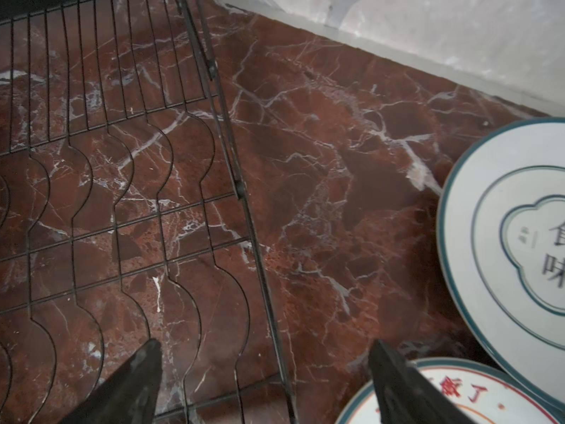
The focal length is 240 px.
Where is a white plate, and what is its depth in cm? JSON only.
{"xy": [524, 221], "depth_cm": 19.2}
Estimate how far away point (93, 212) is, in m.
0.219
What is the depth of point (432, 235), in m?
0.198
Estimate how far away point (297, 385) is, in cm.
17.7
